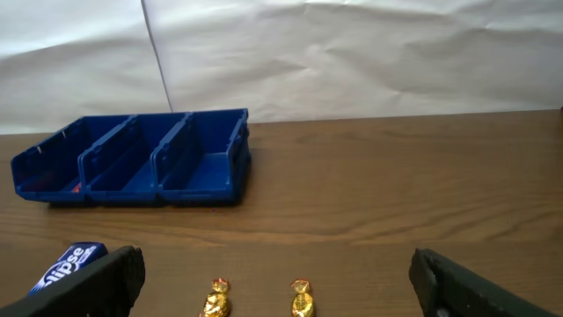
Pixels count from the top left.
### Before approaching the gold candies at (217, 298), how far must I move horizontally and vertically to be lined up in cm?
Left: 5.8 cm; down: 15.5 cm.

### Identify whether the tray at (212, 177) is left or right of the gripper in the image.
Left.

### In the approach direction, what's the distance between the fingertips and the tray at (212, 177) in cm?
30.9 cm.

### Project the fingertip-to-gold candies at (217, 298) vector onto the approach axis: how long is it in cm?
9.4 cm.

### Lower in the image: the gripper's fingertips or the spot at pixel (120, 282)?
The spot at pixel (120, 282).

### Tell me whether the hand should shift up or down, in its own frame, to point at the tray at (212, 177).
Down.

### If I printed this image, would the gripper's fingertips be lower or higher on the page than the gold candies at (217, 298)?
Higher.

